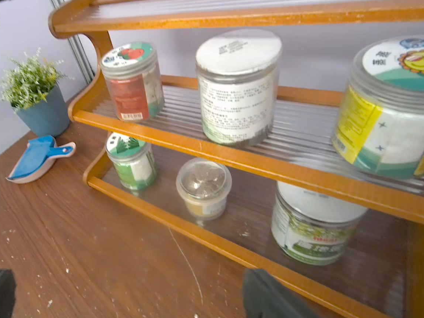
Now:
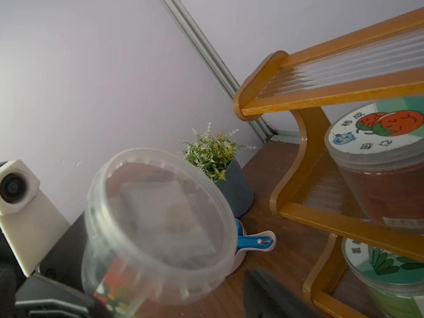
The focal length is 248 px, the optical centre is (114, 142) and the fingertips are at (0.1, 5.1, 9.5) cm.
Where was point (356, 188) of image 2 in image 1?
[112, 94]
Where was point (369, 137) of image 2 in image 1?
[119, 59]
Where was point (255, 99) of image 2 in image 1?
[66, 22]
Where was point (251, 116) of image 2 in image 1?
[60, 33]
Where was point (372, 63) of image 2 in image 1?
[140, 11]
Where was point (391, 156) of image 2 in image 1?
[123, 69]
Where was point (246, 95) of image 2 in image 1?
[59, 16]
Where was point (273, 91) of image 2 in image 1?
[79, 19]
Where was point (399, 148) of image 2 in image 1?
[128, 65]
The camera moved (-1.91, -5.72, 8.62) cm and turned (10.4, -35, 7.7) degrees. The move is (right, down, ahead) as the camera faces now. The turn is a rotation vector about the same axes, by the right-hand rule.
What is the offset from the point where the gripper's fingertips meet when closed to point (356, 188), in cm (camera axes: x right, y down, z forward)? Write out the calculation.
Same point in image 1: (112, 94)
Lens distortion: small
With the camera's turn undone = (112, 94) rotated by (-10.4, 35, -7.7) degrees = (278, 125)
Shift in x = 278 - 356 = -78 px
Pixels from centre = 278 - 114 = 164 px
Depth = (focal length * move right - pixels from centre * move ahead) / shift = (248 * (-1.91) - 164 * 8.62) / (-78) = (-473.68 - 1413.68) / (-78) = -1887.36 / (-78) = 24.2 cm
Right of the camera ≈ 23.7 cm
Down from the camera ≈ 4.2 cm
From the fingertips = (right, down, depth) - fingertips = (23.7, 4.2, 24.2) - (0.1, 5.1, 9.5) = (23.6, -0.9, 14.7) cm
Between the fingers? no
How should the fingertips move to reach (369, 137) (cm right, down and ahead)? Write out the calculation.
Same point in image 1: (119, 59)
Lens distortion: small
With the camera's turn undone = (119, 59) rotated by (-10.4, 35, -7.7) degrees = (279, 84)
Shift in x = 279 - 369 = -90 px
Pixels from centre = 279 - 114 = 165 px
Depth = (focal length * move right - pixels from centre * move ahead) / shift = (248 * (-1.91) - 165 * 8.62) / (-90) = (-473.68 - 1422.3) / (-90) = -1895.98 / (-90) = 21.1 cm
Right of the camera = (x - centre x) * depth / focal length = (369 - 114) * 21.1 / 248 = 21.7 cm
Down from the camera = (y - centre y) * depth / focal length = (137 - 142) * 21.1 / 248 = -0.4 cm
From the fingertips = (right, down, depth) - fingertips = (21.7, -0.4, 21.1) - (0.1, 5.1, 9.5) = (21.6, -5.5, 11.6) cm
Between the fingers? no
